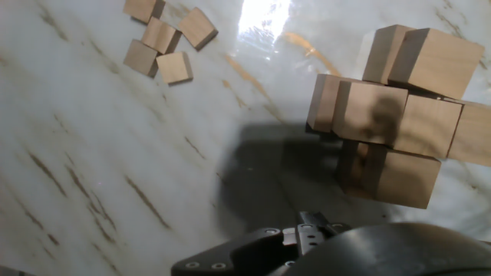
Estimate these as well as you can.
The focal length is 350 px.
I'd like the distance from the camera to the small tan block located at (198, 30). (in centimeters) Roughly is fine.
37 cm

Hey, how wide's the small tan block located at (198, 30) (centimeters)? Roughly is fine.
3 cm

